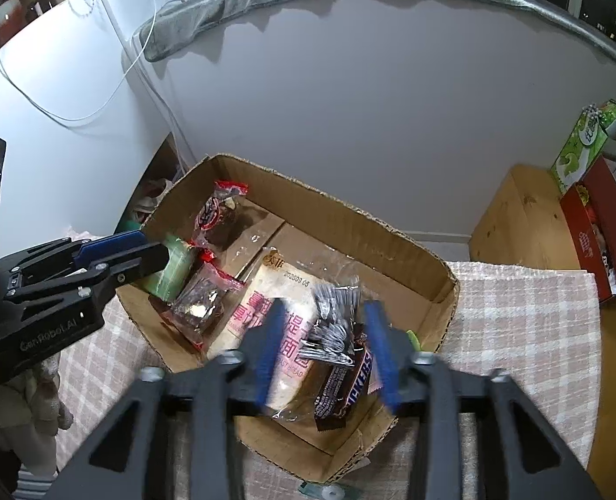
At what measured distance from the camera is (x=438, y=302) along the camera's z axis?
193 mm

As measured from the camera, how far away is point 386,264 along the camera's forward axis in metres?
0.211

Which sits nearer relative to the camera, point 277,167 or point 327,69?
point 327,69

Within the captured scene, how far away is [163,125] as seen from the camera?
24.42 inches

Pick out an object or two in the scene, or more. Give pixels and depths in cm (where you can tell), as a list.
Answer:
- pink-and-white checked cloth (518, 321): 18.3 cm
- open cardboard box (442, 308)

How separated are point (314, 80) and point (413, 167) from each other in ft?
1.151

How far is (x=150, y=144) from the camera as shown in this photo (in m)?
0.589

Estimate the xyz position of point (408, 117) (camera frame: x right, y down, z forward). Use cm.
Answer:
(22.3, -29.9, 52.0)

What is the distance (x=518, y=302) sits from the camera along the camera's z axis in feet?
0.623

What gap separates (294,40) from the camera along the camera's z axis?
0.402 meters

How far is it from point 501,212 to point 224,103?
0.810 m

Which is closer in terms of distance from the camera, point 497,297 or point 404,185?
point 497,297

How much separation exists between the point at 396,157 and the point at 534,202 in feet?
1.279

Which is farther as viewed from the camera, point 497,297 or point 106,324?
point 106,324

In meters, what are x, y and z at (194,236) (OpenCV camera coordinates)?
(-0.115, -0.013, 0.255)

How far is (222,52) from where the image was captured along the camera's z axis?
0.436 meters

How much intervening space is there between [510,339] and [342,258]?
0.175 metres

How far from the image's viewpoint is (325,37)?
1.272ft
